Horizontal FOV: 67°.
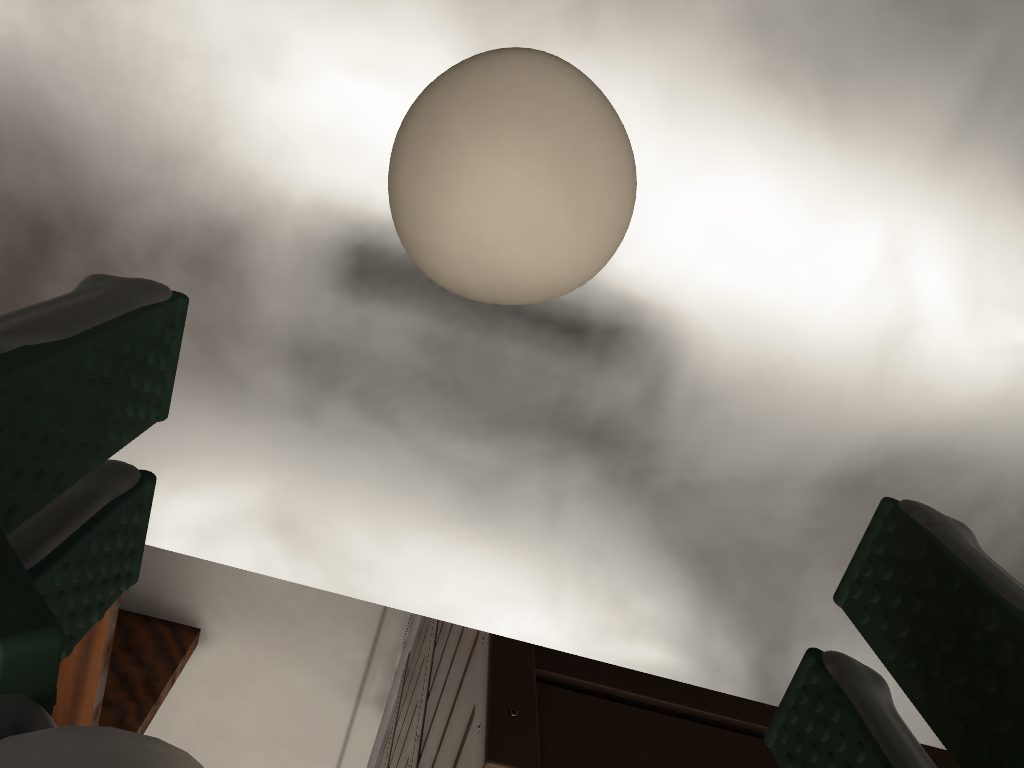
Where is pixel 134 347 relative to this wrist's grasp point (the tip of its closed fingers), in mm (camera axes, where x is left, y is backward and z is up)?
(47, 28, 30)

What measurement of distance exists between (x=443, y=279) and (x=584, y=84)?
0.174 feet

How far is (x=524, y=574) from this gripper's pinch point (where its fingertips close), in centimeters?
11.6

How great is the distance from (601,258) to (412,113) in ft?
0.176

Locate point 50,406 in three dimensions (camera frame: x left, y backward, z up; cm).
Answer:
(5.0, -8.3, -0.2)

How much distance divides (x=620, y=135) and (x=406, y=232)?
0.053m

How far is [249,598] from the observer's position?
4.392 ft

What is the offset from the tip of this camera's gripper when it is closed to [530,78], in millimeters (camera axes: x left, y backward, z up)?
(-5, -39, 91)

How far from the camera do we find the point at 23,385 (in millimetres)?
77

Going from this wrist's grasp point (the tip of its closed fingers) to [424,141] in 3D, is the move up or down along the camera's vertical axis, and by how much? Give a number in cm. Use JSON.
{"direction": "up", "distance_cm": 7.7}

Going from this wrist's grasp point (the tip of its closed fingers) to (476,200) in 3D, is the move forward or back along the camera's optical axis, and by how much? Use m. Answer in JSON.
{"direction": "forward", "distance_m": 0.035}

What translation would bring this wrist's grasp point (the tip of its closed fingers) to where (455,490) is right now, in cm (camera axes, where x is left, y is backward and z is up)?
(1.6, -10.2, -0.6)

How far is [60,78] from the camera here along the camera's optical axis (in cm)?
19.3

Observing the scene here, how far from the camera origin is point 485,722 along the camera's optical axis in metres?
0.408

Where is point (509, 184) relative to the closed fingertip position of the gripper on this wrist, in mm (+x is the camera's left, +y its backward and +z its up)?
(-1, -33, 67)

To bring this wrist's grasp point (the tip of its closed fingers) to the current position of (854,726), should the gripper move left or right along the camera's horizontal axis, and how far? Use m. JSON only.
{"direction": "right", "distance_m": 0.053}

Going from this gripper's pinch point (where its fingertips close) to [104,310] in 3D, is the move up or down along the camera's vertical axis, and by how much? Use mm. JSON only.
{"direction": "up", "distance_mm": 34}

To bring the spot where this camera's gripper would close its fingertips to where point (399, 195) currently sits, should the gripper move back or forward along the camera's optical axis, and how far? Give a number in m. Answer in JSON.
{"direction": "forward", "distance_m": 0.046}

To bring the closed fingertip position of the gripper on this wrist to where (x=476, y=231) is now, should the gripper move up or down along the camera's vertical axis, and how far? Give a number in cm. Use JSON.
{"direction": "up", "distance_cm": 5.8}

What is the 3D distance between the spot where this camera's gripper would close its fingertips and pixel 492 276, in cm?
6.6
